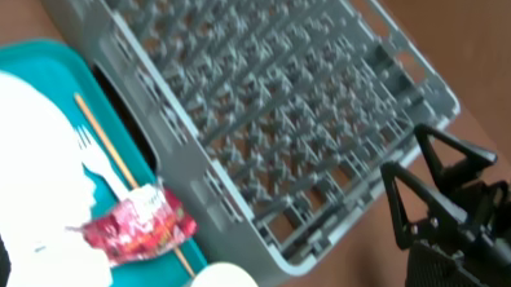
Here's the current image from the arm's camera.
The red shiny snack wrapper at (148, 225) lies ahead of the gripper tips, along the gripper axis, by 25.4 centimetres.
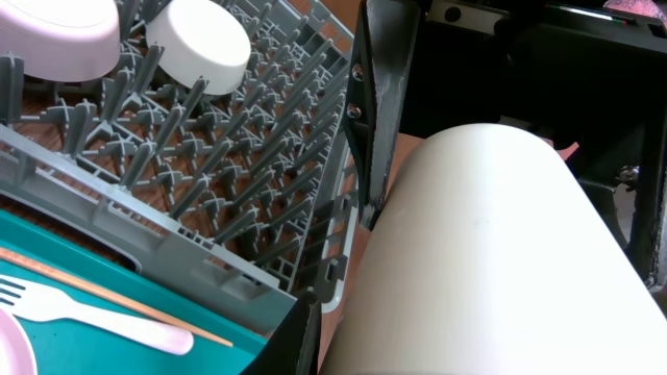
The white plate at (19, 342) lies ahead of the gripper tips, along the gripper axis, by 9.1 centimetres.
